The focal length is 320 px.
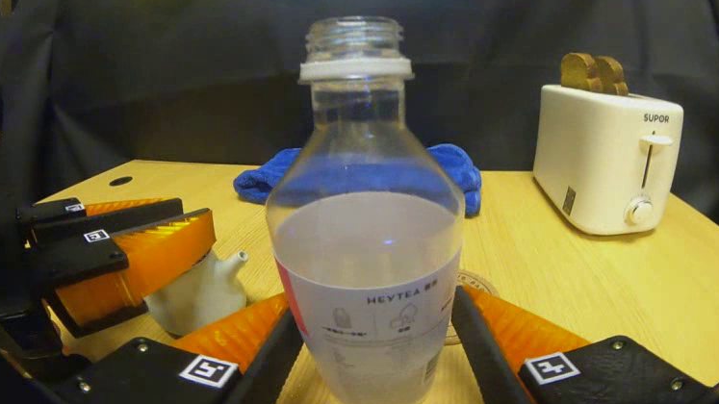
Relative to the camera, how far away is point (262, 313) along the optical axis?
0.124 metres

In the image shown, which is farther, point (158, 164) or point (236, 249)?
point (158, 164)

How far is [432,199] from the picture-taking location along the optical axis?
0.279 feet

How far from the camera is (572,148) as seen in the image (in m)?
0.273

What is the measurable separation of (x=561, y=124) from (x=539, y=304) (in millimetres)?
242

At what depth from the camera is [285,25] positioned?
43.4cm

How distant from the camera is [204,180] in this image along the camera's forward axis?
52.4 cm

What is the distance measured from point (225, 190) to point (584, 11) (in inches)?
28.19

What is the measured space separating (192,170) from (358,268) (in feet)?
2.041

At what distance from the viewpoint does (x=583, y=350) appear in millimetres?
67

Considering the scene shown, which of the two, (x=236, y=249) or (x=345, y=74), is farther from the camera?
(x=236, y=249)

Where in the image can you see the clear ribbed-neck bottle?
[365, 231]

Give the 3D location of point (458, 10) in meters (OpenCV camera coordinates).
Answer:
(0.154, -0.336, 0.372)

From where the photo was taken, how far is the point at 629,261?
20.7 centimetres

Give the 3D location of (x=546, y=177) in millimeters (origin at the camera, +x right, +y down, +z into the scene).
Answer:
(247, -30, 352)

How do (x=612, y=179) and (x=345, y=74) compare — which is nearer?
(x=345, y=74)

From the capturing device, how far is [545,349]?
82 millimetres

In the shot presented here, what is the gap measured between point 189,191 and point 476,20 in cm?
57.5
